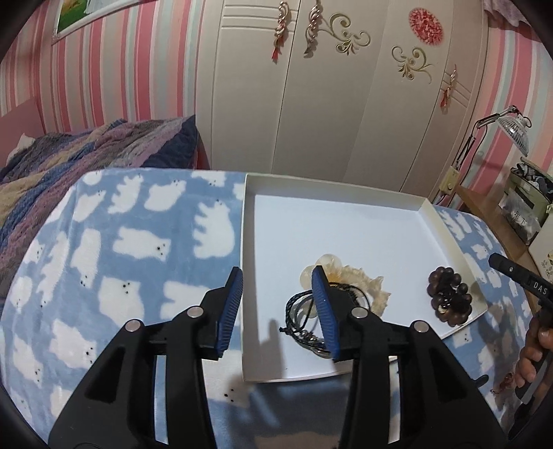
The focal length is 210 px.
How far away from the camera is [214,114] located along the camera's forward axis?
87.7 centimetres

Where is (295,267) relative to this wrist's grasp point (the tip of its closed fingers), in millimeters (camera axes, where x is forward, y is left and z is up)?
(94, -21, -16)

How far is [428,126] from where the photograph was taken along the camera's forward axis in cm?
88.1

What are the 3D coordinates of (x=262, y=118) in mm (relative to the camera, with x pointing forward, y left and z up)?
(906, 61, 467)

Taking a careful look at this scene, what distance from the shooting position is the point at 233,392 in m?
0.12

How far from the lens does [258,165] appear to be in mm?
1071

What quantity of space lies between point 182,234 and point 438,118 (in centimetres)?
132.5

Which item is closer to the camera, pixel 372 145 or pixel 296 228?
pixel 296 228

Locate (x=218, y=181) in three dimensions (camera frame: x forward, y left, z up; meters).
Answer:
(0.310, 0.087, 0.059)

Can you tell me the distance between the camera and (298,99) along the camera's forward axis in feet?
2.77

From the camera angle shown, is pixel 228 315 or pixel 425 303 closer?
pixel 228 315

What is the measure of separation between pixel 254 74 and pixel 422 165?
1.07 meters

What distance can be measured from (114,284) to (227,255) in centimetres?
13.0

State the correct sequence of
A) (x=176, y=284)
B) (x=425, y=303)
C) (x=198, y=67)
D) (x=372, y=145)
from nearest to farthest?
(x=176, y=284) < (x=425, y=303) < (x=198, y=67) < (x=372, y=145)

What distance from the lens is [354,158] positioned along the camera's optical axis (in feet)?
3.45

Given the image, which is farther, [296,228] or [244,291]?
[296,228]

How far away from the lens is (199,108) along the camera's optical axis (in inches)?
33.44

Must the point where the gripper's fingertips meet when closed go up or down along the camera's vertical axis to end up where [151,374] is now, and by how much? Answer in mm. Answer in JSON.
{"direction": "down", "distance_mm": 21}

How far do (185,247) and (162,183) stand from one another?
0.13 meters

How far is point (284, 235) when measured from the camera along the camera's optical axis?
25.6 centimetres

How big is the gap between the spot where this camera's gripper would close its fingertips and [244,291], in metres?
0.08

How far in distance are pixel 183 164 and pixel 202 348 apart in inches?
33.59

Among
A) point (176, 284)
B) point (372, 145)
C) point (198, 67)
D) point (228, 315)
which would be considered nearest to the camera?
point (228, 315)

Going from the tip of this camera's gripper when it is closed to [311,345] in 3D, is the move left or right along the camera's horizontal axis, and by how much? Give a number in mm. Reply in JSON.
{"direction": "right", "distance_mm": 29}

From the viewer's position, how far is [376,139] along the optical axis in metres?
0.97

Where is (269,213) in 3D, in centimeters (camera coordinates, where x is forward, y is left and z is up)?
(27.8, 0.9, 0.8)

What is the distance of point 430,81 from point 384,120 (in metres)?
0.38
